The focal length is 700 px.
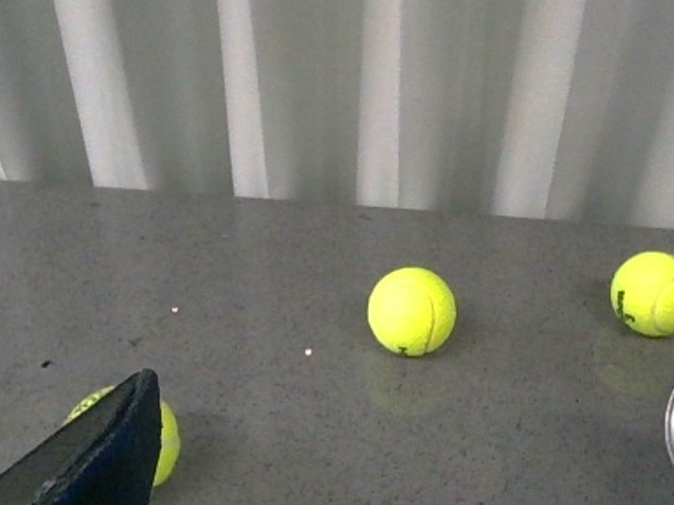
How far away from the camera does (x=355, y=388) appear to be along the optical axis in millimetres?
516

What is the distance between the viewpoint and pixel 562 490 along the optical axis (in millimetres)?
437

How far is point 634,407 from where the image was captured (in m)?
0.501

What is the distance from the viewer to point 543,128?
69.3 cm

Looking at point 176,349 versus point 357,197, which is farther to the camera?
point 357,197

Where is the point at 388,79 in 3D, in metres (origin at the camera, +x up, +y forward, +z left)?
(0.170, 0.689, -0.052)

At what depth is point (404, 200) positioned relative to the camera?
75.6 centimetres

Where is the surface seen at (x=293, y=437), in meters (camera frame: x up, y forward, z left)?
(-0.125, 0.475, 0.028)

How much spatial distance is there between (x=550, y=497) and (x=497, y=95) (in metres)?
0.409

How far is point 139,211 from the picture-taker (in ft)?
2.440

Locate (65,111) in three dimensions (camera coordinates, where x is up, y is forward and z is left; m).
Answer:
(0.155, 0.783, 0.296)

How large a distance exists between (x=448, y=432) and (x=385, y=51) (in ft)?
1.225

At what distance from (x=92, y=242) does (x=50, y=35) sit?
226 mm

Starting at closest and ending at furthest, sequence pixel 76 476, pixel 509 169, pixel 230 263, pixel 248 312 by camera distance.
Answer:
1. pixel 76 476
2. pixel 248 312
3. pixel 230 263
4. pixel 509 169

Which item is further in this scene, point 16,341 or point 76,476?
point 16,341

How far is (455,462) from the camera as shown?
1.499ft

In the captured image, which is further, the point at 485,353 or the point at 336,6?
the point at 336,6

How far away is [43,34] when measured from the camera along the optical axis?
73.5cm

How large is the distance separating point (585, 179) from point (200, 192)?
1.402 feet

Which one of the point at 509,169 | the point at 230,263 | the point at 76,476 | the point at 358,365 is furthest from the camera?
the point at 509,169

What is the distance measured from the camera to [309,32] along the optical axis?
699 millimetres

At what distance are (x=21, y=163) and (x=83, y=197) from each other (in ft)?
0.344

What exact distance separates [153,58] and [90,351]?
0.331 meters
